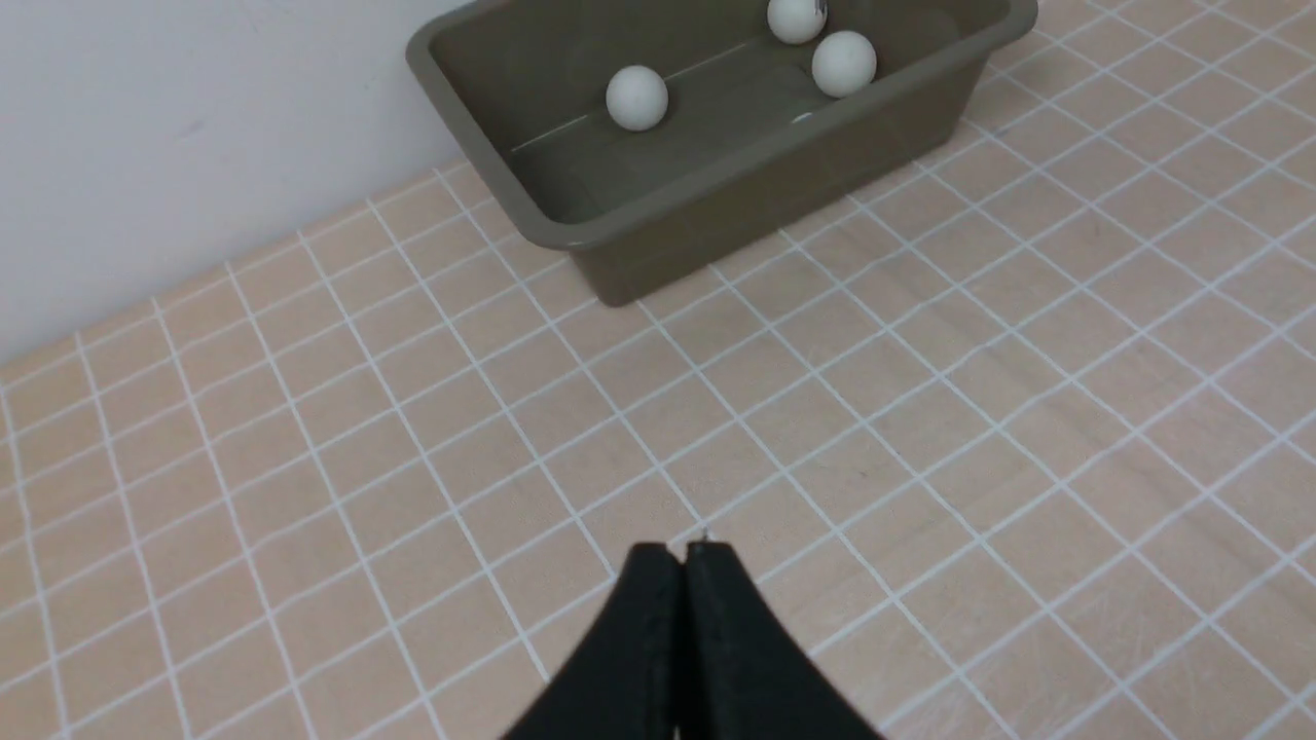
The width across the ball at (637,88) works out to 3.8 centimetres.
